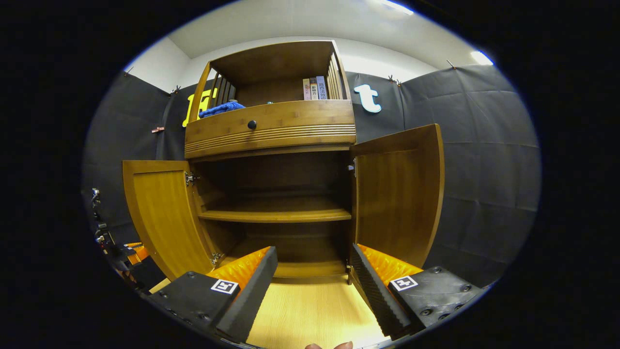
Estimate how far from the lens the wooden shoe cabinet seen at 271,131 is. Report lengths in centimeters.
Around 40.6 centimeters.
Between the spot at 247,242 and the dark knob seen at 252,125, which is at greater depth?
The spot at 247,242, I'd say.
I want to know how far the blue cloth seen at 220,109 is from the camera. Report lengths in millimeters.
Its depth is about 429 millimeters.
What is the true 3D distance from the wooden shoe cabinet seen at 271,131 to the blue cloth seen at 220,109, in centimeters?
I get 24.6 centimeters.
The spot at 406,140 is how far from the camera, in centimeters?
It's roughly 19.0 centimeters from the lens.
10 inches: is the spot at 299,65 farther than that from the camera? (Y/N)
Y.
